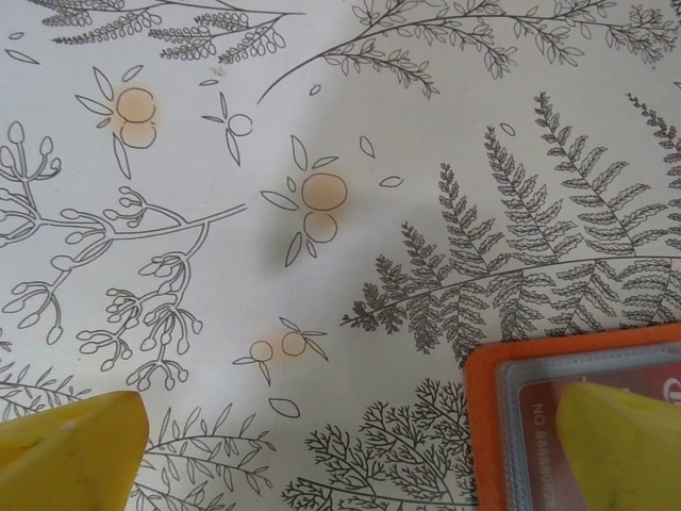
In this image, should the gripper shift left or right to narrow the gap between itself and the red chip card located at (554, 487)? right
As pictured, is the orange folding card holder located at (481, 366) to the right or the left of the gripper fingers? right
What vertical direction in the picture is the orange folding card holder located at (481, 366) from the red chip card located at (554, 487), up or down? up
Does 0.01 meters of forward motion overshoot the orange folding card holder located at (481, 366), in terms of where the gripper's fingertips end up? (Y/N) N
